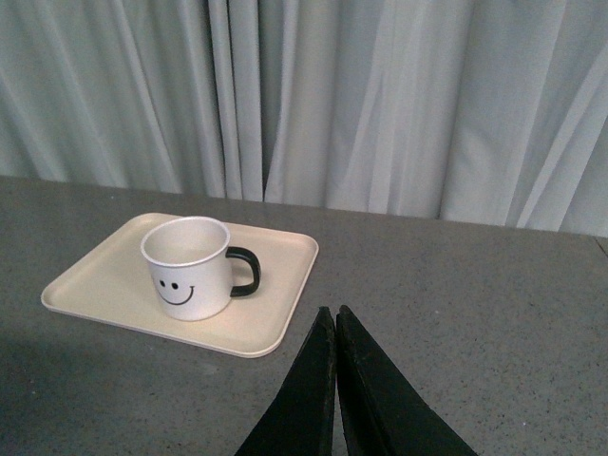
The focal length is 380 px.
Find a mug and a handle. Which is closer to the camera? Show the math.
Mug: pixel (186, 251), depth ~ 47.4 cm
Handle: pixel (235, 252), depth ~ 42.0 cm
Compare the depths: 42.0 < 47.4
Closer: handle
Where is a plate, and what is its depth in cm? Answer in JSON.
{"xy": [106, 289], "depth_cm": 48.5}
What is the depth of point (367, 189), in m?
0.63
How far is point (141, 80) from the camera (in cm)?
60.8
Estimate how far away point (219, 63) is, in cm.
56.4
